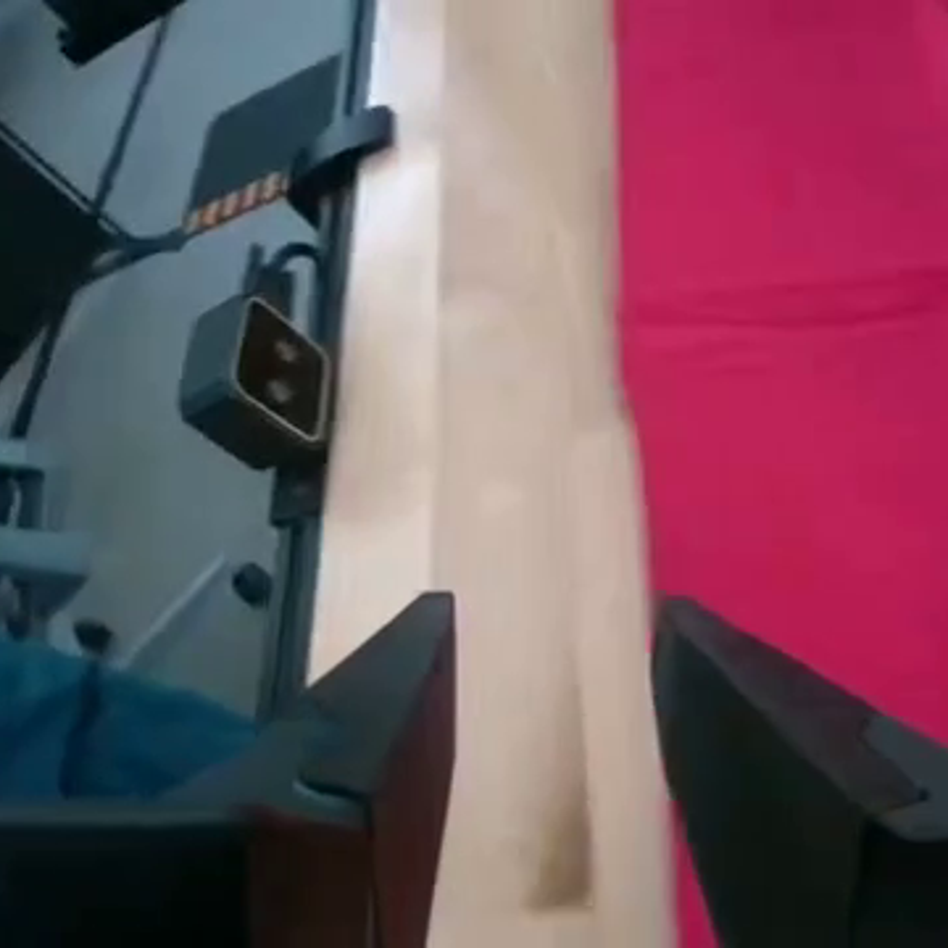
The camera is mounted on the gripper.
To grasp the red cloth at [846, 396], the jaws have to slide right.
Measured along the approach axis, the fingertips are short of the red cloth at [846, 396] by 12 centimeters.
